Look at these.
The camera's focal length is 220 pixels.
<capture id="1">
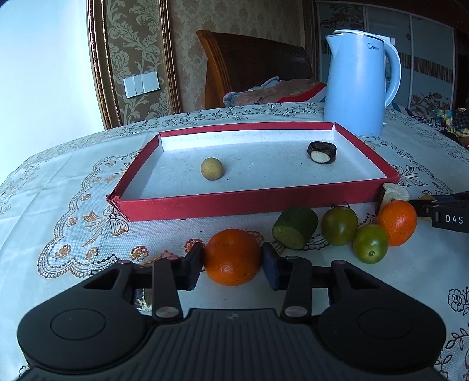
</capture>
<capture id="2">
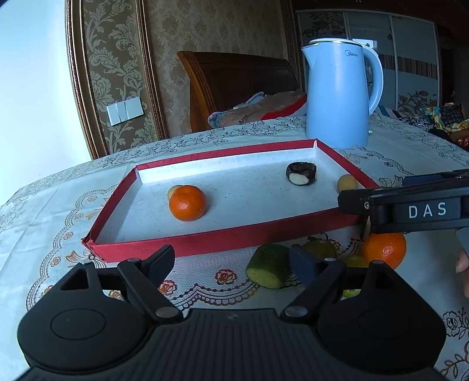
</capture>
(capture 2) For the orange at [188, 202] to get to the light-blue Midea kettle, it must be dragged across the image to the right.
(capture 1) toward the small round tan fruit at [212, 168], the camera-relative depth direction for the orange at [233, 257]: farther
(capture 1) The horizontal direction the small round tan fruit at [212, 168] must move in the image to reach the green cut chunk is right.
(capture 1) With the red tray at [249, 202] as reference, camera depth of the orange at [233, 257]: closer.
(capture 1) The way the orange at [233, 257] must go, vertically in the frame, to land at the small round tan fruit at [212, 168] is up.
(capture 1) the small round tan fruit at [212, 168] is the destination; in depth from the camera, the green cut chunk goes farther
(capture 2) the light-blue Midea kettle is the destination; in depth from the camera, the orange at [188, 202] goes farther
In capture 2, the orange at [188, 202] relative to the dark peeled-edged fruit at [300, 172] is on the left.
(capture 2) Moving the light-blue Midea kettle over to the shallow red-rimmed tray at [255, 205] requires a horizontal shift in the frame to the left.
